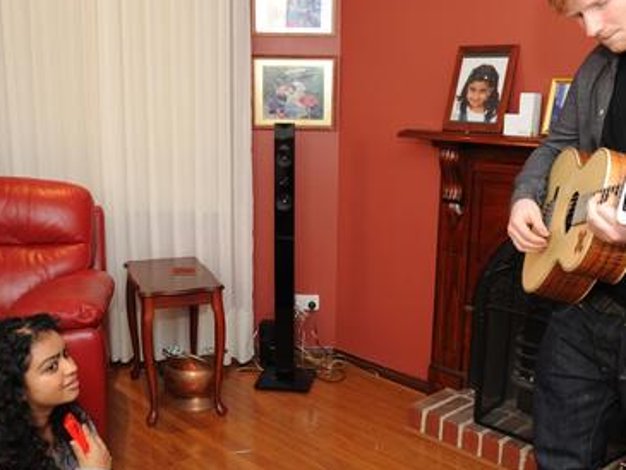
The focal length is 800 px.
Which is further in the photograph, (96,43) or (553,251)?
(96,43)

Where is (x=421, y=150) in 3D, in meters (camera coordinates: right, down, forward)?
(0.45, -0.35, 3.48)

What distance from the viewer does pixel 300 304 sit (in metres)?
3.97

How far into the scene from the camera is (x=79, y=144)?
370 cm

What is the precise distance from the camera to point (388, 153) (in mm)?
3620

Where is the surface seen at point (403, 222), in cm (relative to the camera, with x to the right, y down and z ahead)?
(39, -5, 359)

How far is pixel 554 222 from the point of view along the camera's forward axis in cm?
193

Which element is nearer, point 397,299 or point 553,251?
point 553,251

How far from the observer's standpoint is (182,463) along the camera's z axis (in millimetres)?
2852

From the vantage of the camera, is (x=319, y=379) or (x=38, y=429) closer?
(x=38, y=429)

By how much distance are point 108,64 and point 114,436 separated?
66.2 inches

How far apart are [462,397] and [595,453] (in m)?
1.34

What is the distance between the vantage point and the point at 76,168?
371 centimetres

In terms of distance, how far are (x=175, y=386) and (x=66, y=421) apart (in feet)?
5.08

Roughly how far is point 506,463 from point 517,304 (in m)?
0.57

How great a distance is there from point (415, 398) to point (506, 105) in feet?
4.20

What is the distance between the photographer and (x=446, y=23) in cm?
332

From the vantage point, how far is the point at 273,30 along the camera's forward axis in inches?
148

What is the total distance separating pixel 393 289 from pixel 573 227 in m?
1.91

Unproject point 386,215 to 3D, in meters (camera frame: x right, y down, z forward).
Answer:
(0.33, -0.08, 3.67)

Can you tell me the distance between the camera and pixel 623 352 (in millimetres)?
1803
